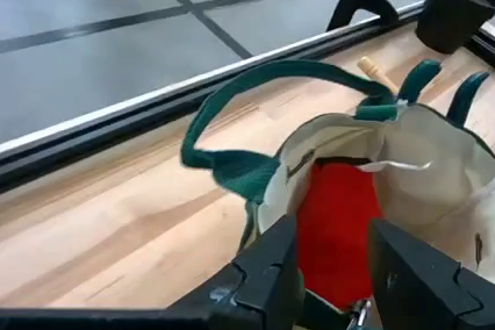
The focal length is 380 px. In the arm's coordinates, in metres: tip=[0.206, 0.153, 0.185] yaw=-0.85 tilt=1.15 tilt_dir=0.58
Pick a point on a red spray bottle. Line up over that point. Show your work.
Red spray bottle: at (331, 224)
Spot straight below the gripper: below the image
Gap right in the image ≈ 0.037 m
Gap up in the image ≈ 0.079 m
Image right, in the arm's axes = (cos(yaw), sin(yaw)) = (cos(-0.85), sin(-0.85)) = (0.660, -0.751)
Image up, in the arm's axes = (-sin(yaw), cos(yaw)) = (0.751, 0.660)
Move = gap right · image right + gap up · image up = 0.037 · (0.660, -0.751) + 0.079 · (0.751, 0.660) = (0.084, 0.024) m
Target = tip + move = (0.206, 0.153) + (0.084, 0.024) = (0.290, 0.177) m
Distance to move = √(0.084² + 0.024²) = 0.087 m
Lined up before moving (within 0.02 m)? 0.087 ≥ 0.02, so no
